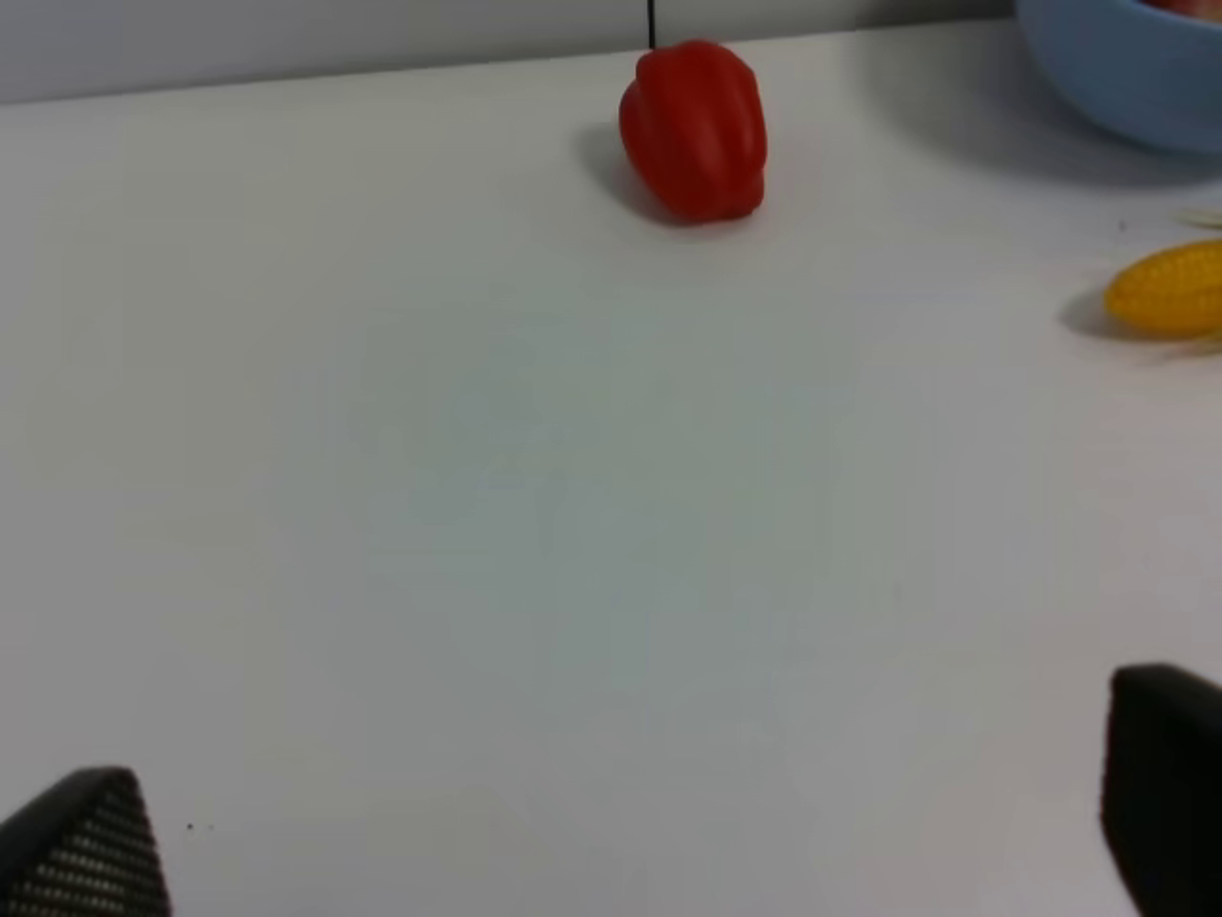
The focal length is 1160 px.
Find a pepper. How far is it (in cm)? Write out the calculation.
Location: (694, 132)
Edges: (678, 44), (707, 220)
Span in the image = sqrt((707 - 678)^2 + (220 - 44)^2) = 178 px
Real span: about 8.4 cm
Distance from the camera = focal length * real span / span in the image = 1160 * 8.4 / 178 = 54.7 cm
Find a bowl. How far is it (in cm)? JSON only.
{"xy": [1135, 65], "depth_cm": 50.4}
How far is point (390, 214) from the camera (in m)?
0.583
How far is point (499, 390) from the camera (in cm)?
49.4
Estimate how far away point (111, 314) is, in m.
0.541
